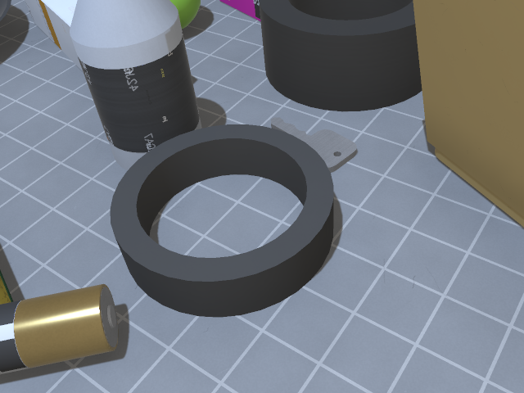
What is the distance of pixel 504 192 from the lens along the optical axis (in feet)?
0.783

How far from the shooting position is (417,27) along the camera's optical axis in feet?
0.739

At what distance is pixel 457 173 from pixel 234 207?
0.111 m

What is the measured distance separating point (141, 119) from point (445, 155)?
0.496 feet

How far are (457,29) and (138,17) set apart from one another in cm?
13.3

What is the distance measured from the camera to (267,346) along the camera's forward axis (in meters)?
0.210

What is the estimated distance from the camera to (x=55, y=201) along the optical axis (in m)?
0.282

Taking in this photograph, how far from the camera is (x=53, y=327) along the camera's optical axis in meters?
0.197

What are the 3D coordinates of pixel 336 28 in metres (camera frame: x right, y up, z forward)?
(0.040, 0.090, 0.289)

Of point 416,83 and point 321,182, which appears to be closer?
point 321,182

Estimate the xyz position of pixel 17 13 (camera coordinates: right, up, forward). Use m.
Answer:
(-0.206, 0.154, 0.456)

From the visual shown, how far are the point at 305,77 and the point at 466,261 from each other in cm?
13.9

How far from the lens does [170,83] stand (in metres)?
0.261

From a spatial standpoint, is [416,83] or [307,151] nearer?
[307,151]

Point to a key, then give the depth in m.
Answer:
(322, 142), 0.291 m

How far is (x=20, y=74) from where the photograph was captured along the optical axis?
38.2 centimetres

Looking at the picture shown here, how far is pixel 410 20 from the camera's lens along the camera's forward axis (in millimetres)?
289
